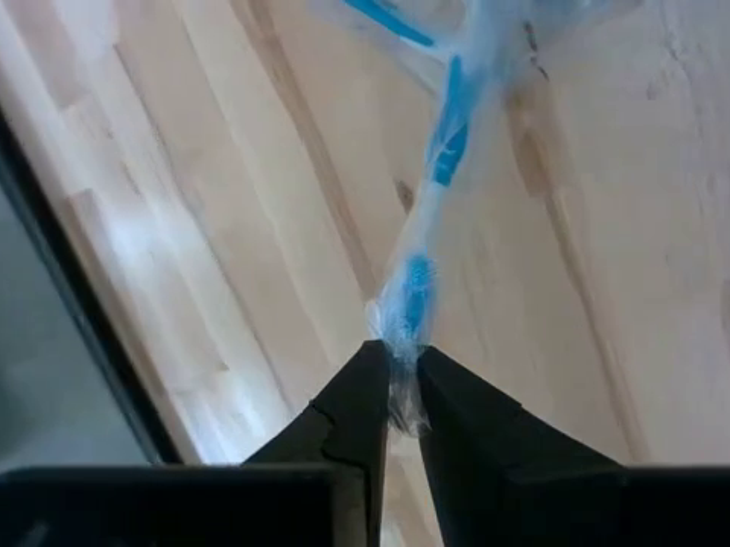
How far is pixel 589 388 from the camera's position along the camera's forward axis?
10.74 inches

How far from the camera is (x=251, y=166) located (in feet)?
0.991

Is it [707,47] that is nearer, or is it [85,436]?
[707,47]

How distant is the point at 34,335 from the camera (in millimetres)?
1969

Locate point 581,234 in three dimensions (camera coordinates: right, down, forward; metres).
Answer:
(0.108, -0.019, 0.247)

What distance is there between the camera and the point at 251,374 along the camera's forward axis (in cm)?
36.3

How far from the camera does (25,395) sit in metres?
2.147

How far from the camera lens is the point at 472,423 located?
0.070 m

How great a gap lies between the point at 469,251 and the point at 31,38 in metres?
0.328

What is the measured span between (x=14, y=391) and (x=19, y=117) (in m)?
2.326

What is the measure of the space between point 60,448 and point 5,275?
0.847 meters

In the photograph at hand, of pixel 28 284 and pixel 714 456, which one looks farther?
pixel 28 284

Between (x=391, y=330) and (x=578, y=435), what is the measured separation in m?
0.232

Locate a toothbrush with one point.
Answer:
(422, 266)

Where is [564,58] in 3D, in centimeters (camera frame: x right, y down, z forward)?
(9.0, -9.7, 22.3)

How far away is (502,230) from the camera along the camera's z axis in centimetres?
26.0

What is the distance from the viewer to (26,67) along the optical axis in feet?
1.120

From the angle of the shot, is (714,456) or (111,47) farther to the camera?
(111,47)
